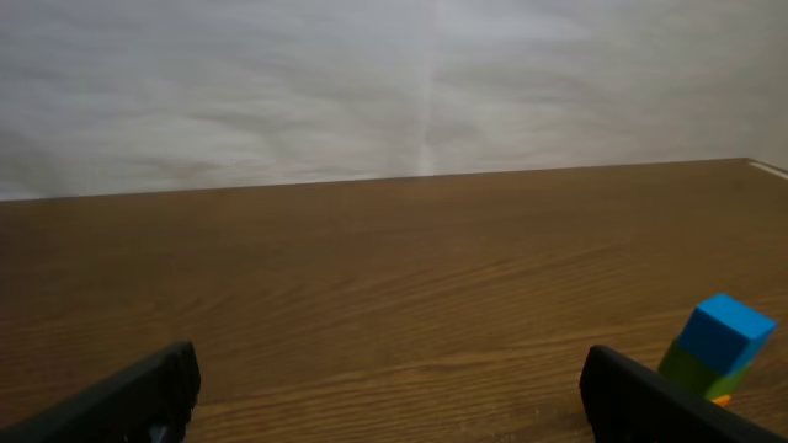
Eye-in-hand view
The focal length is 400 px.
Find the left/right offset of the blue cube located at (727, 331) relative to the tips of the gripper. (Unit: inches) 6.8 inches right
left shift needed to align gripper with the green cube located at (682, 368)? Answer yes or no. no
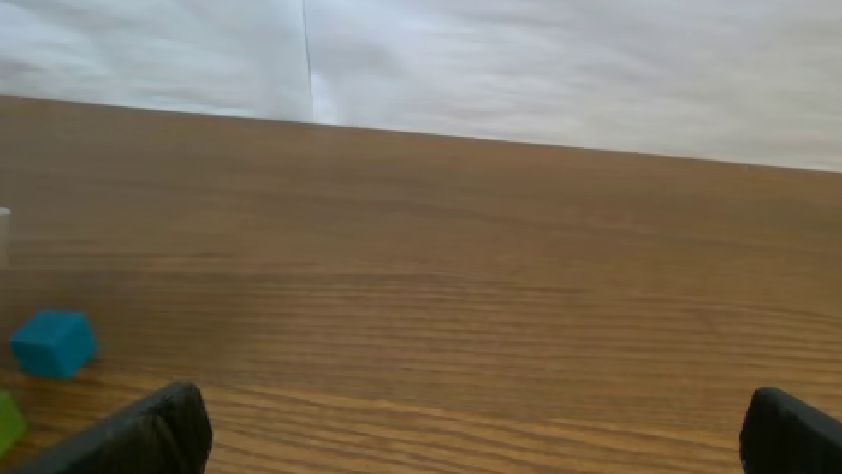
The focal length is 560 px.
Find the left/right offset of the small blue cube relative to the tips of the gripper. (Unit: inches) 9.0 inches left
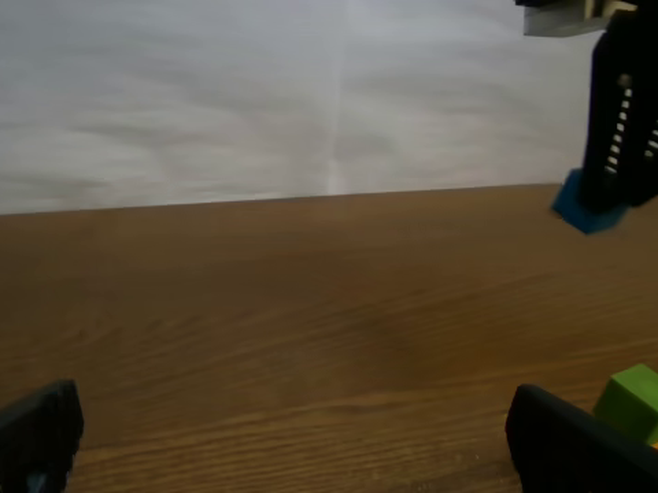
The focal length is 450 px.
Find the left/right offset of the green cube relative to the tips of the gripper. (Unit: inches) 7.5 inches right
